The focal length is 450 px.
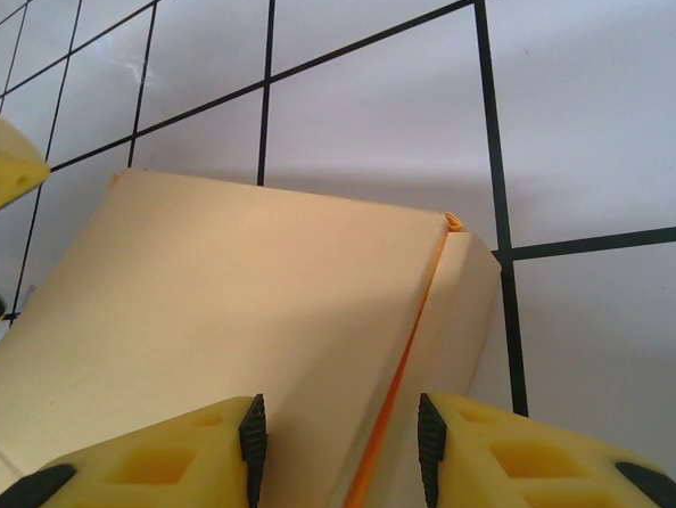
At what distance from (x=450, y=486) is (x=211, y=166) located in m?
0.19

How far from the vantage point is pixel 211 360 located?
108 mm

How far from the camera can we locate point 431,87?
0.547 ft

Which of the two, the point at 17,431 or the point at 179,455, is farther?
the point at 17,431

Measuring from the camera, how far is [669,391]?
0.11m

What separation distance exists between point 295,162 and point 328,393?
0.399 ft

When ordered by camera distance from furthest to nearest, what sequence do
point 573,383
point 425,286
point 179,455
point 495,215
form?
point 495,215
point 573,383
point 425,286
point 179,455

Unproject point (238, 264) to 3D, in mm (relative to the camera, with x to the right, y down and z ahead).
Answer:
(-26, 3, 117)

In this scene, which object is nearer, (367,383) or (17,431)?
(367,383)

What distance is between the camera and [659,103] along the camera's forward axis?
0.13 metres

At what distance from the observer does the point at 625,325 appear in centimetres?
11.8

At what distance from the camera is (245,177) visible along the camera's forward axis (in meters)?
0.20

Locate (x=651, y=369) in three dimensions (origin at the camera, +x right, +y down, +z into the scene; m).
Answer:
(0.079, 0.029, 0.113)

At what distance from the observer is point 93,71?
0.31 metres

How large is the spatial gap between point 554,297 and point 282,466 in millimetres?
88

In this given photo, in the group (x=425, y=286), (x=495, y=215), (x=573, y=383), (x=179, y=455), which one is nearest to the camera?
(x=179, y=455)

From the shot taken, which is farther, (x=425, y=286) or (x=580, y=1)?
(x=580, y=1)

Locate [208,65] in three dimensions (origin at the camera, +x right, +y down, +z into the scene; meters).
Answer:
(-0.070, -0.102, 0.242)

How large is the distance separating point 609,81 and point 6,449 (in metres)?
0.21

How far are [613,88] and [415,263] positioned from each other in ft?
0.31

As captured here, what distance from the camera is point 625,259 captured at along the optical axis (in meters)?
0.12

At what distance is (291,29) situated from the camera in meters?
0.21

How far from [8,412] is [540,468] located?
151mm
